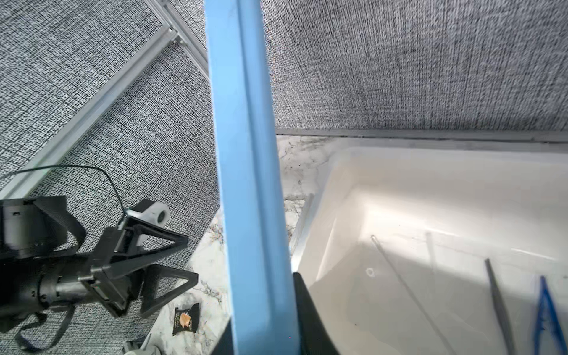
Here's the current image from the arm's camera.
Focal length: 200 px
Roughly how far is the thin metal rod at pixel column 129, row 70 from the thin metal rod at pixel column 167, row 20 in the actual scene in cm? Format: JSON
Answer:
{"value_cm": 16}
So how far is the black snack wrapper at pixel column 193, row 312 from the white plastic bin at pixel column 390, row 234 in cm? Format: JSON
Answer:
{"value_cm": 46}
